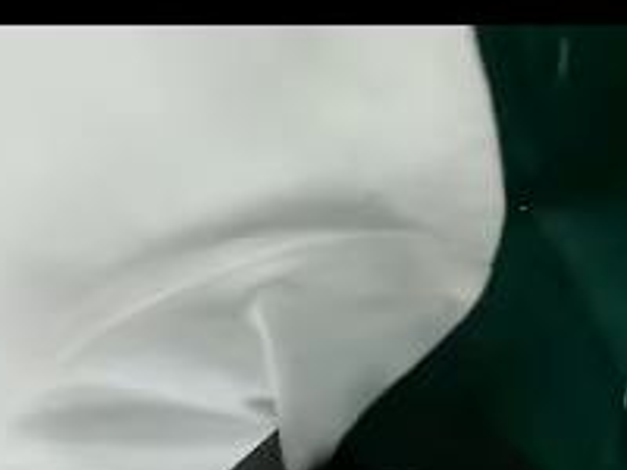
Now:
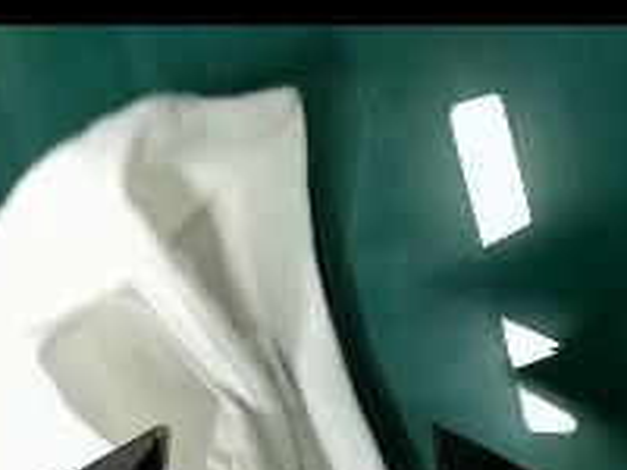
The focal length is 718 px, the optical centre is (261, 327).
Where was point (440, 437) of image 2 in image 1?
on the gripper
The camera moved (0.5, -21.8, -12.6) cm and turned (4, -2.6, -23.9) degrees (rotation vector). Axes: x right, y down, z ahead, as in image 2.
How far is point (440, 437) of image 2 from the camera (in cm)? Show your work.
Same point in image 1: it moves with the camera, so can't triangulate
Estimated depth: about 18.4 cm
